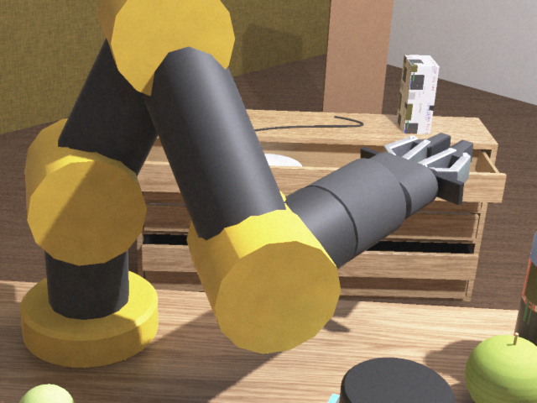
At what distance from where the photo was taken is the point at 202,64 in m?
0.60

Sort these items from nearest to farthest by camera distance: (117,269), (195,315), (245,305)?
(245,305), (117,269), (195,315)

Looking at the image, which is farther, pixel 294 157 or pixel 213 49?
pixel 294 157

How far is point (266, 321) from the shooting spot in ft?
1.86

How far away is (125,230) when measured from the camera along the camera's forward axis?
0.65 metres

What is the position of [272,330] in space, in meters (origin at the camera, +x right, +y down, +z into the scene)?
(0.003, 0.091, 0.571)

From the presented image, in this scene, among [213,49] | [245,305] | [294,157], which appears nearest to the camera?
[245,305]

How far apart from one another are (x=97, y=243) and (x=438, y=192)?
0.952 feet

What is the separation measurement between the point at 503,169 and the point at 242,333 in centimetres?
249.2

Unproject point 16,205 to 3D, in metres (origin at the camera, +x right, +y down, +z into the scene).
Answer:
(-0.768, 0.012, 2.465)

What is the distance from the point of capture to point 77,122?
633 millimetres

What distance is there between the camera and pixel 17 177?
2.65 metres

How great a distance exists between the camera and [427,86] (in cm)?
188.4

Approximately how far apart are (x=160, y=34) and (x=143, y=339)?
0.27 m

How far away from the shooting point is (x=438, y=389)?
18.05 inches

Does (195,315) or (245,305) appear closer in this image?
(245,305)

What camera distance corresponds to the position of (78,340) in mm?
668

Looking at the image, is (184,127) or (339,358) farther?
(339,358)

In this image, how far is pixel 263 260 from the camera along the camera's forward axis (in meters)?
0.54

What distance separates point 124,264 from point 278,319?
18.5 centimetres

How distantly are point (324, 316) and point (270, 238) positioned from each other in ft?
0.25

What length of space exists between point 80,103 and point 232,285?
0.20 m

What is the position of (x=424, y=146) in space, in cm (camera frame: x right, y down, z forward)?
(14.3, -5.0, 73.8)
